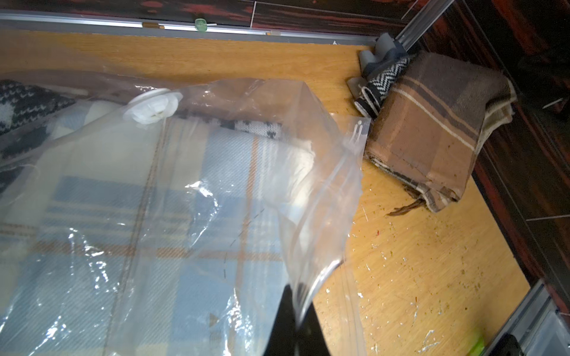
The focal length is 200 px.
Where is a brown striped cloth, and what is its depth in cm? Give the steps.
Pixel: (448, 101)
Endpoints: (401, 180), (476, 65)
Apparent span = √((476 - 401)² + (180 - 65)²) = 137 px
Physical span ≈ 25.9 cm
Depth = focal length · physical span / apparent span = 200 · 25.9 / 137 = 37.8 cm
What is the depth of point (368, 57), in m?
0.494
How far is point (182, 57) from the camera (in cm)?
35.8
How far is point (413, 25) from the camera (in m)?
0.601
